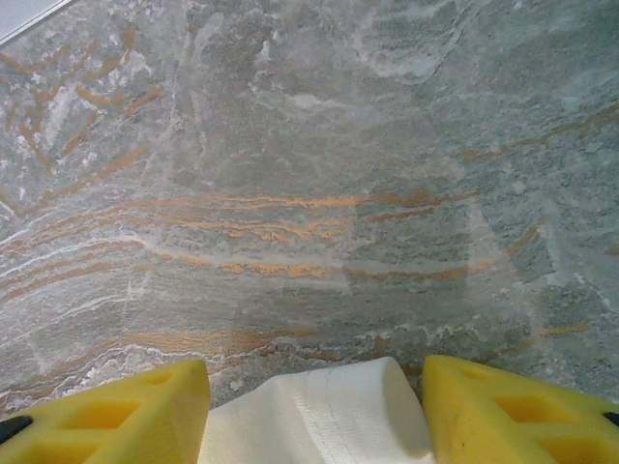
> Give the 3D distance separating the surface at (277, 397) and the white t-shirt @ (319, 416). Measure in centimeters.
1.2 centimeters
> What distance is the surface at (444, 18) from the camera at (centimeters)?
9.1 centimeters
> How far from the surface at (59, 18) is the surface at (429, 421) (centimeters)?
15.8 centimeters
> How far is the surface at (354, 275) to the surface at (438, 337) (centimeters)?
2.6 centimeters
> depth from camera for the surface at (508, 41)
Measure in centimeters.
8.8 centimeters
